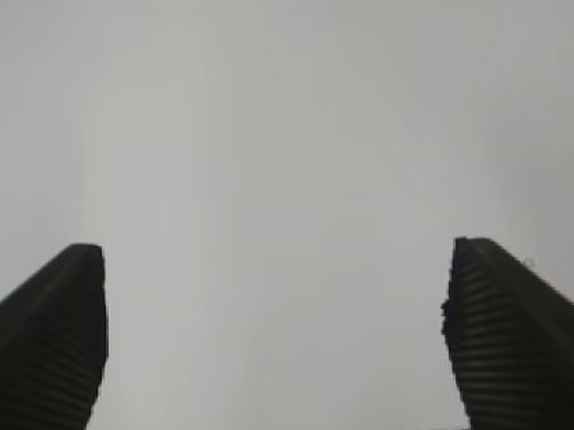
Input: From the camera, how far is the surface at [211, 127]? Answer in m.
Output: 0.442 meters, roughly.
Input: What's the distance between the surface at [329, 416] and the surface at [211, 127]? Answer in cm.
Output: 19.7 centimeters or so.
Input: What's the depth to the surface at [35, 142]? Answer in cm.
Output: About 43.2 centimeters.
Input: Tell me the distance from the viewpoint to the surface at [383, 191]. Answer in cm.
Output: Estimated at 41.8 centimeters.
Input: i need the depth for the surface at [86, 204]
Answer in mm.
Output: 409 millimeters from the camera.
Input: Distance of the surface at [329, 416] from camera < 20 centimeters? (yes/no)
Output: No.
